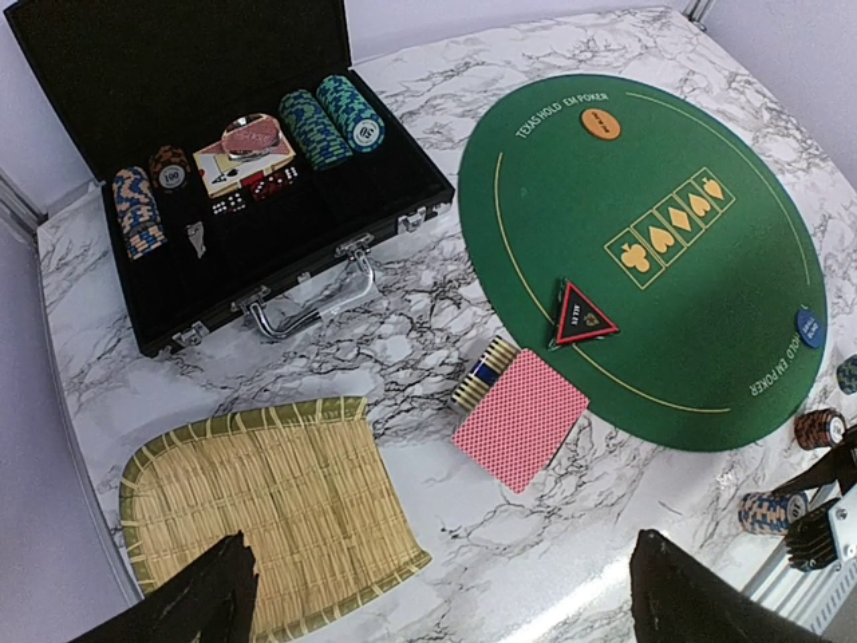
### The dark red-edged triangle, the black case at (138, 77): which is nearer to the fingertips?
the dark red-edged triangle

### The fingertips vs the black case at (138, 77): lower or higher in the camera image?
lower

